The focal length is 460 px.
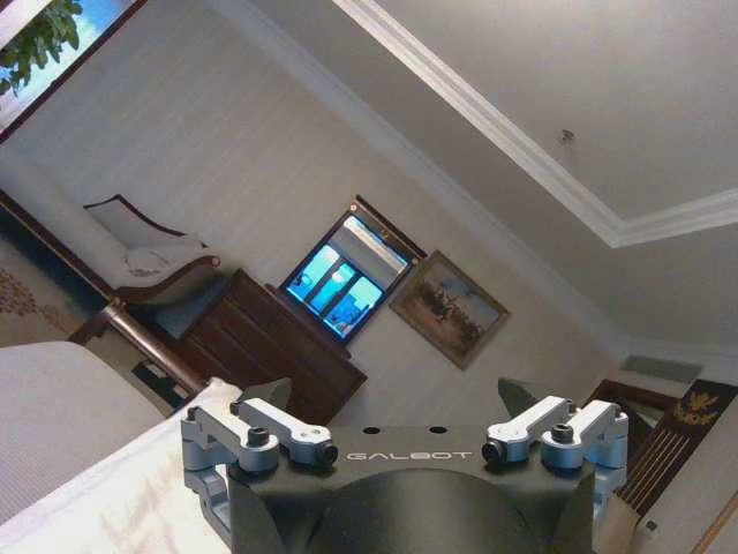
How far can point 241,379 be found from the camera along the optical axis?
10.008 ft

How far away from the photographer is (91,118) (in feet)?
11.475

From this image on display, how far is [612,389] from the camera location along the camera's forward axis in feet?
11.654

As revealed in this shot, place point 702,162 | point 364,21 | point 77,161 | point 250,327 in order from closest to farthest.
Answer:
1. point 702,162
2. point 364,21
3. point 250,327
4. point 77,161

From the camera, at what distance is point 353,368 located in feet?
10.207

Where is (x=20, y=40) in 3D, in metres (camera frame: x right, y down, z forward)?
(-3.278, -2.276, 4.203)

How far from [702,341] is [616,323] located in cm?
77.7

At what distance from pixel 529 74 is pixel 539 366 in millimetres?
2339

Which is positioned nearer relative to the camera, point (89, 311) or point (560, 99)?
point (560, 99)

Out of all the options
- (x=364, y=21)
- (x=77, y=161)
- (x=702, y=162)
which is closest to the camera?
(x=702, y=162)

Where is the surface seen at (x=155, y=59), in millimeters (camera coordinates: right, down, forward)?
(-1719, -1788, 3565)

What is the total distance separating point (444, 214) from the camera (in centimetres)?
372.4

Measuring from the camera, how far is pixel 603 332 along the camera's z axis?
12.475ft

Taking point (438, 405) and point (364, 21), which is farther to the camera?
point (438, 405)

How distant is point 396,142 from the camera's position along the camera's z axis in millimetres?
3618

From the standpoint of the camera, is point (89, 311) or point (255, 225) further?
point (255, 225)

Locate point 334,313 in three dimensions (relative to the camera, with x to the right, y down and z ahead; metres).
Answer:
(-0.293, 0.221, 3.593)

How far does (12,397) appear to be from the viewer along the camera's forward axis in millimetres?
1061

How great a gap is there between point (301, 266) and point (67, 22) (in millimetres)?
3411

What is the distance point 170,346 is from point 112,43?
245.9cm

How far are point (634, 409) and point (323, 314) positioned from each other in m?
2.465

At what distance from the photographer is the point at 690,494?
2.381 meters

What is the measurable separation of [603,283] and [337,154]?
2.258 meters
